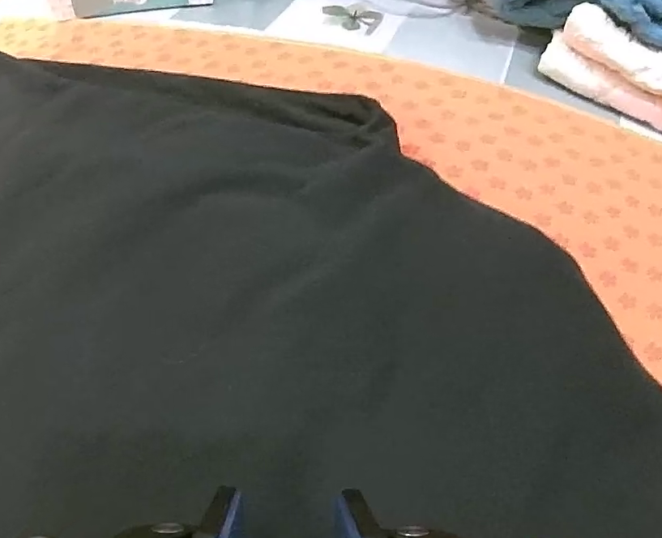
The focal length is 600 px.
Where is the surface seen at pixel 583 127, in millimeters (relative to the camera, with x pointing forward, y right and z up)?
(410, 185, 108)

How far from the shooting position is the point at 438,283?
287 mm

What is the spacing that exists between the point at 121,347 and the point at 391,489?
0.465 ft

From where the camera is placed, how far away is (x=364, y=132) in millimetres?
353

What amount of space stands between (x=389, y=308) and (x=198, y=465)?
113 millimetres

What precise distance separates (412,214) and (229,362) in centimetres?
11.8

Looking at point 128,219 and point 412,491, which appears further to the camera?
point 128,219

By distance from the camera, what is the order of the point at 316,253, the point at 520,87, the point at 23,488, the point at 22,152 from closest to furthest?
the point at 23,488 < the point at 316,253 < the point at 22,152 < the point at 520,87

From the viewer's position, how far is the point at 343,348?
26.8 cm

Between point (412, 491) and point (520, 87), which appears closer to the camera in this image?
point (412, 491)

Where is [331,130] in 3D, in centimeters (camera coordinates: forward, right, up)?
(36.2, 0.1, 8.5)

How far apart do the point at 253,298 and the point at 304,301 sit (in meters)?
0.025

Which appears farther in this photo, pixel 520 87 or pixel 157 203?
pixel 520 87

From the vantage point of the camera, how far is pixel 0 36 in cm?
50.4

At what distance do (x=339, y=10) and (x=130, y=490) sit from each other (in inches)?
17.19

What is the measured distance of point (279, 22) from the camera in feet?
1.622

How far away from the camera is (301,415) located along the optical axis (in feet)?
0.826

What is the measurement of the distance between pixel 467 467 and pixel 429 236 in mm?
115

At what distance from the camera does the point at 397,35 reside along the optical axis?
0.484 metres

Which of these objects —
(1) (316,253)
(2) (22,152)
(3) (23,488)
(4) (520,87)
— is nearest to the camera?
(3) (23,488)

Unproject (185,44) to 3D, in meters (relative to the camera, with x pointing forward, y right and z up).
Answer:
(0.470, -0.117, 0.189)

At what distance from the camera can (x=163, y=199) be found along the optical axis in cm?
33.4

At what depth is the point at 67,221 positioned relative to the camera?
32.6 cm
